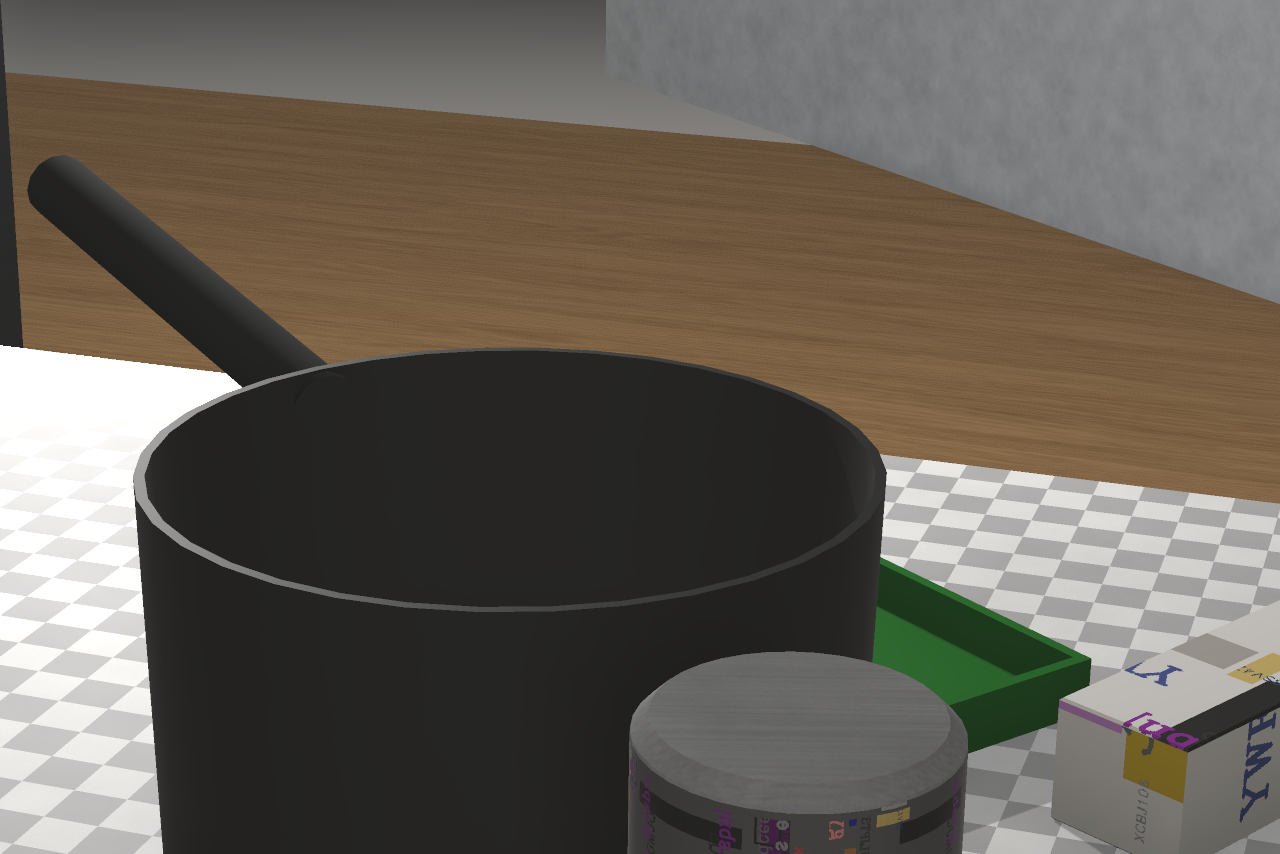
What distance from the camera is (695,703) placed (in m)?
0.59

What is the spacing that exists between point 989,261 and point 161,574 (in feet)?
13.66

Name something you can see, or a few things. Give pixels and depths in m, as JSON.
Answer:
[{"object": "pot", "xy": [459, 523], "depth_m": 0.827}]

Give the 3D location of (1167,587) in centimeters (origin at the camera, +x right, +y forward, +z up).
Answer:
(18.4, 94.2, -5.6)

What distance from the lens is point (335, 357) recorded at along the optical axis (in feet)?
13.78

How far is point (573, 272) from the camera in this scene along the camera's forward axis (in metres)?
4.66

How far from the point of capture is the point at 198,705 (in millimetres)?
676

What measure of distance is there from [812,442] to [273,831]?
19.8cm

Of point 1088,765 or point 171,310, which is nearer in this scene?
point 1088,765

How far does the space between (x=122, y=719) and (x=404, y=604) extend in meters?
0.23

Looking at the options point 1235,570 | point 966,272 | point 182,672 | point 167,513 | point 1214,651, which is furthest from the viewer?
point 966,272

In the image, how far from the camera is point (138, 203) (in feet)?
16.57

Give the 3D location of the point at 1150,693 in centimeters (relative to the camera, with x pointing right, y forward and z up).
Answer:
(14.6, 76.9, -7.6)

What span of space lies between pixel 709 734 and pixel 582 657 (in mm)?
63

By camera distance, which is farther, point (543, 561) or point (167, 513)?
point (543, 561)

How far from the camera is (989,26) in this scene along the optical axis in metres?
5.04

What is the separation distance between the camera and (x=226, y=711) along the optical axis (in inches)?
26.23

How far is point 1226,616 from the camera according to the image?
0.92 metres
